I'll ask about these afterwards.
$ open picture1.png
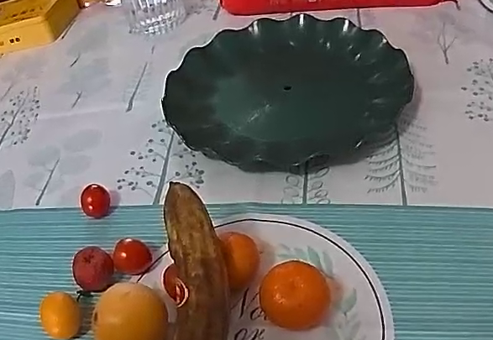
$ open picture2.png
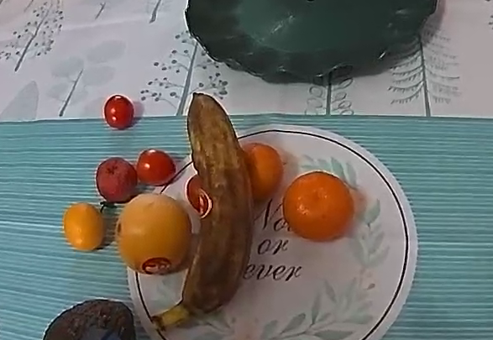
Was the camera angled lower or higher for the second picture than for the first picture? Lower.
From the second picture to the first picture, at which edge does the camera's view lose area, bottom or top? Bottom.
